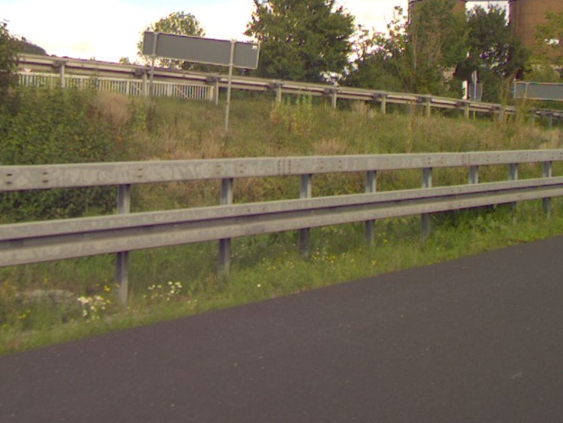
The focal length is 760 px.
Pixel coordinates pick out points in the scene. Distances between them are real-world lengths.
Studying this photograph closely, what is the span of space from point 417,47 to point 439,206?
140 ft

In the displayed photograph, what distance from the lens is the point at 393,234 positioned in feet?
36.4

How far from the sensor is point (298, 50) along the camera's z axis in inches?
1573

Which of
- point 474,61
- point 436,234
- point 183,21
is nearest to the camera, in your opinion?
point 436,234

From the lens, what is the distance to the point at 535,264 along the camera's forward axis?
915cm

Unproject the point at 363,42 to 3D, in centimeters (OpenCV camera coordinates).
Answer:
(481, -982, 4647)

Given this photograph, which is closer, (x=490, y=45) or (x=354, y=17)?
(x=354, y=17)

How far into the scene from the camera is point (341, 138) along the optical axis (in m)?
16.3

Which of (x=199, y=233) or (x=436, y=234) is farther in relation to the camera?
(x=436, y=234)

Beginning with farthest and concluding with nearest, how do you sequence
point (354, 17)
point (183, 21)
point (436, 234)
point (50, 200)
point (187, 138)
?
point (183, 21), point (354, 17), point (187, 138), point (436, 234), point (50, 200)

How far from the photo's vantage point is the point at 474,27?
52214mm

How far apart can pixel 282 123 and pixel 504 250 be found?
288 inches

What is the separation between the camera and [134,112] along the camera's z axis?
13.6 metres

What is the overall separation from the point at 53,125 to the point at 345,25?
3236cm

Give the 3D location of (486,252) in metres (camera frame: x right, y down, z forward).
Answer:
(2.38, 0.44, 9.71)

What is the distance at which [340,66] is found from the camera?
140ft

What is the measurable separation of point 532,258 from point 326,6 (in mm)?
34400

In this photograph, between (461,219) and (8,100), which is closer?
(8,100)

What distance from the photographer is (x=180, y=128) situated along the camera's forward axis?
14016 millimetres

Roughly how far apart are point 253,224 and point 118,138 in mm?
4941

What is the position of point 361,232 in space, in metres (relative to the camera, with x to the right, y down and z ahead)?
(1.07, 0.26, 11.09)

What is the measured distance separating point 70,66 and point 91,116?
362cm

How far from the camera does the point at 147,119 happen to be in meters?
13.8
